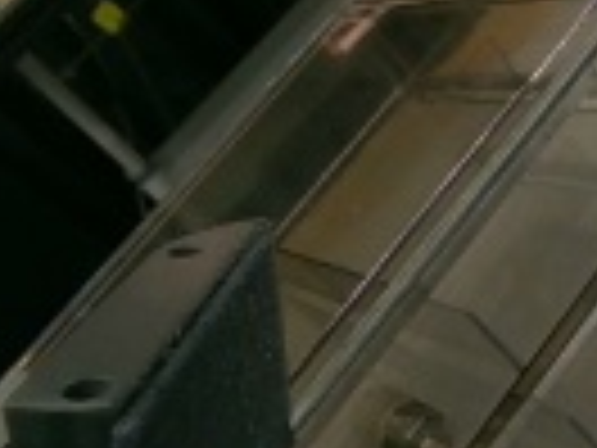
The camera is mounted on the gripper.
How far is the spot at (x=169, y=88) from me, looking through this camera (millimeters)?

1799mm

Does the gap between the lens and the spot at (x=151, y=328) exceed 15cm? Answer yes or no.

No

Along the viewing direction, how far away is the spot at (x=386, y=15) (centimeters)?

28.1cm

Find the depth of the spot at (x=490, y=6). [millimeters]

233mm

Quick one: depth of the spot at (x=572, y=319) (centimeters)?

18.1cm

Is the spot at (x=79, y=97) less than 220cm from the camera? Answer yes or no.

Yes

